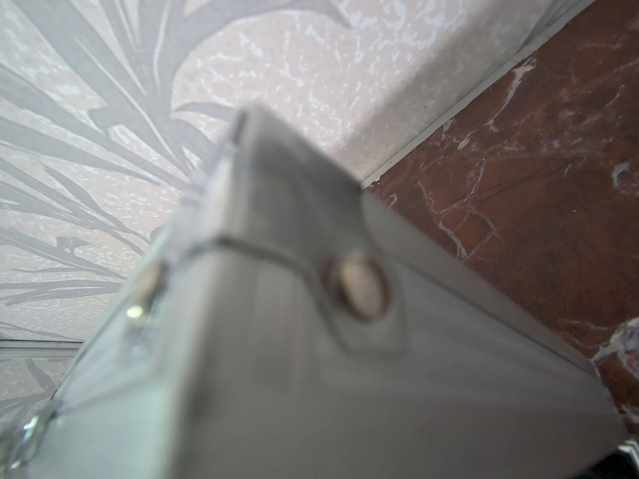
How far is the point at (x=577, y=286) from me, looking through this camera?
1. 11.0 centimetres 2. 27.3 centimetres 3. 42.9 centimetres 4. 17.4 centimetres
4

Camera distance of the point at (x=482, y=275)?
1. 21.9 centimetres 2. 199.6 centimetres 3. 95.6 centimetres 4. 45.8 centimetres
1

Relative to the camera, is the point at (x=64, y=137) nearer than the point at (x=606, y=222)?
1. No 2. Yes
1

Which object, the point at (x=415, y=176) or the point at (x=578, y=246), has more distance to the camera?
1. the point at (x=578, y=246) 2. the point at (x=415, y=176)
2

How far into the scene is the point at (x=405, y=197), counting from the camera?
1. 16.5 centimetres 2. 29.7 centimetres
2

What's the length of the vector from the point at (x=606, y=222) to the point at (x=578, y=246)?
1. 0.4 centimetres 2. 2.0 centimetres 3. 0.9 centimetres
2

